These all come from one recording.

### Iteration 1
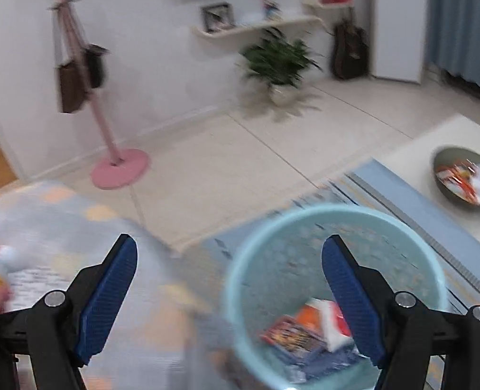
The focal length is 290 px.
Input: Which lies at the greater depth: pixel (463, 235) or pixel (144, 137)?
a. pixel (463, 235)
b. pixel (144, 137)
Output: b.
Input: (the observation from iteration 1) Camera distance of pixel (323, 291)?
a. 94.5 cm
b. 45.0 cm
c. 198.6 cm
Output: b.

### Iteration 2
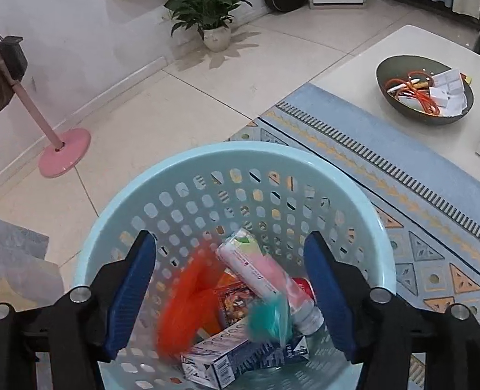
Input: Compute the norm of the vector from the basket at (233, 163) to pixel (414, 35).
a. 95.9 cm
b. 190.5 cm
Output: a.

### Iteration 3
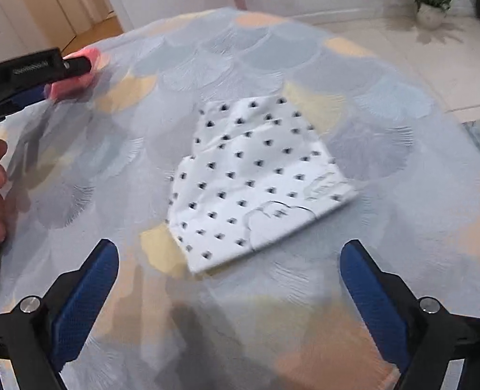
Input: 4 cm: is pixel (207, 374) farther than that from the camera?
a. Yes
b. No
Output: a.
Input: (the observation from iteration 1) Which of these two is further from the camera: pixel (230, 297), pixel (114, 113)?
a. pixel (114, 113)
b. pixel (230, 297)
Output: a.
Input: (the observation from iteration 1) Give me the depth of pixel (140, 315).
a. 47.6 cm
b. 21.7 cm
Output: b.
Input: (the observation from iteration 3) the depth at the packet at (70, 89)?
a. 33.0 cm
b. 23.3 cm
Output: b.
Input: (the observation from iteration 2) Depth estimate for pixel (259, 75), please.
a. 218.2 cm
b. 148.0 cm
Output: b.
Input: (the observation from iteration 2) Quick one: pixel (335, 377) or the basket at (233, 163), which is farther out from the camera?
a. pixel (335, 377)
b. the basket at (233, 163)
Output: b.
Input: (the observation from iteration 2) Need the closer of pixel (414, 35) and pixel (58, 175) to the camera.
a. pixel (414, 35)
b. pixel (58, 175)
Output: a.
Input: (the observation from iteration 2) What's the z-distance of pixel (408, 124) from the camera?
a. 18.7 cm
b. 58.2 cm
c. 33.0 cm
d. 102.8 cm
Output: b.
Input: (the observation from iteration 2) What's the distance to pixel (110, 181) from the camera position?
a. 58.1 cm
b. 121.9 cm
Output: b.
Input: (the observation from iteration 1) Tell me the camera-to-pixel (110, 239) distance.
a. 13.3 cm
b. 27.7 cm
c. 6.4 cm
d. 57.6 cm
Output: b.
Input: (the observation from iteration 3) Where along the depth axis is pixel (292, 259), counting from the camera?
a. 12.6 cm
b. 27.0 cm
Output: a.
